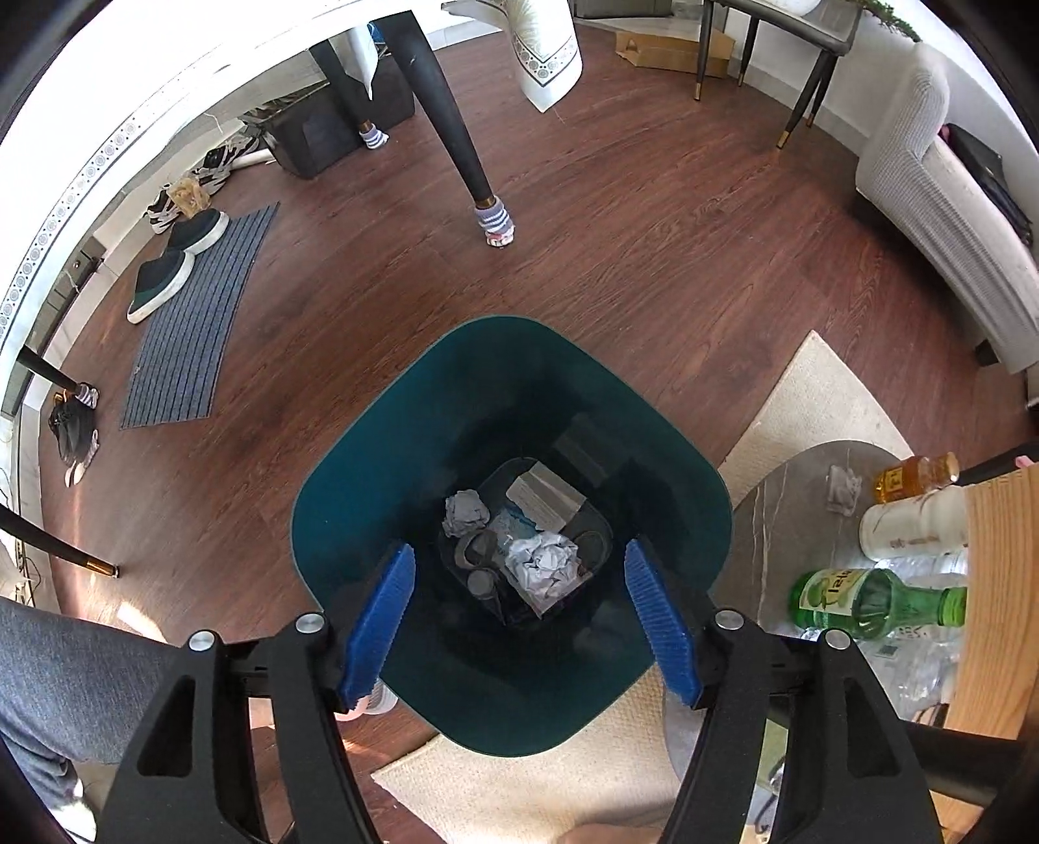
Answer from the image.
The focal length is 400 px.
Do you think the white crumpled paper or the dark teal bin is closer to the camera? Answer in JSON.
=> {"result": "dark teal bin"}
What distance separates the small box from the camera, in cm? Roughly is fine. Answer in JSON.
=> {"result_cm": 44}
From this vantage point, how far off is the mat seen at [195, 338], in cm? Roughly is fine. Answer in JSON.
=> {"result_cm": 62}
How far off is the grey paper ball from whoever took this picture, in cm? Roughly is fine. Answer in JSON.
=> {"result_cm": 45}
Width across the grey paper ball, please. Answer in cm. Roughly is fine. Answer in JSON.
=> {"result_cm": 5}
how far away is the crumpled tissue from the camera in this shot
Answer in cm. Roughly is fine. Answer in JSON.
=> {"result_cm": 34}
